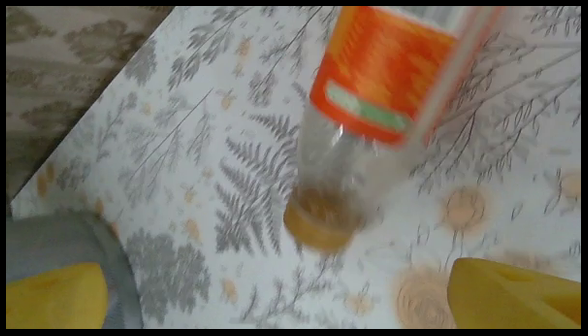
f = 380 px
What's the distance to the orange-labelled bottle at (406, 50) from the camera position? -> 138 millimetres
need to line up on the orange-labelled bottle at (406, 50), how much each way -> right 48 millimetres and up 42 millimetres
